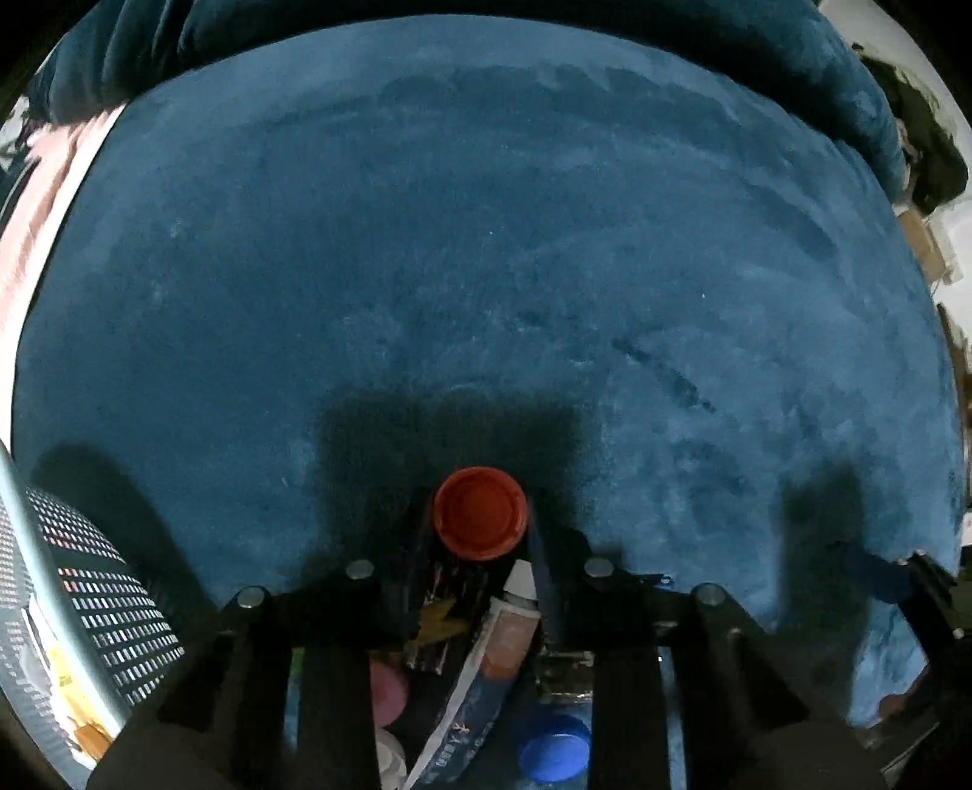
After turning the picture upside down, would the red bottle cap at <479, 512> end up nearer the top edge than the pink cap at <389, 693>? no
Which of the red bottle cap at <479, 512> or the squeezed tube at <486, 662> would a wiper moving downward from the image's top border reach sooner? the red bottle cap
